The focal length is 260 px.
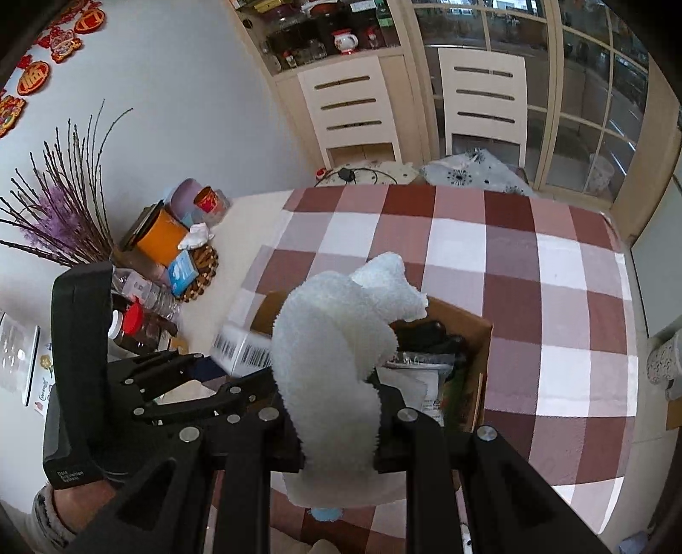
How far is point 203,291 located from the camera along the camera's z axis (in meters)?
0.439

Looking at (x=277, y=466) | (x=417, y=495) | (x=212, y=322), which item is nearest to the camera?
(x=417, y=495)

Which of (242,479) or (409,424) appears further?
(409,424)

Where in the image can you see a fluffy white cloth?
(337, 341)

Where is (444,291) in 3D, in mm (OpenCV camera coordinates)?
(135, 3, 314)

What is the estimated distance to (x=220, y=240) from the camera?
495 millimetres

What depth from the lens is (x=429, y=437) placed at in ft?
0.217

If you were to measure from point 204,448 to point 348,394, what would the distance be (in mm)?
50

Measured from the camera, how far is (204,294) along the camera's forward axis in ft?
1.430

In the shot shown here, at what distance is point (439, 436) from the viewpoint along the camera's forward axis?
0.066 metres

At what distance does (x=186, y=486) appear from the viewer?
1.76 inches

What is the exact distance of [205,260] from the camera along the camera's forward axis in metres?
0.462

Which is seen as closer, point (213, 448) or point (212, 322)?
point (213, 448)

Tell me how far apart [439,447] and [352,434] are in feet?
0.089

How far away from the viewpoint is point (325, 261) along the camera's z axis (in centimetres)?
39.6

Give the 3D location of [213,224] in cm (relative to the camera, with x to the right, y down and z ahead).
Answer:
(-28.0, -14.5, 53.0)

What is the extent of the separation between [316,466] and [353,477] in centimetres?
1.4

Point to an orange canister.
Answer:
(164, 235)

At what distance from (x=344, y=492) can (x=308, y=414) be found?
38mm
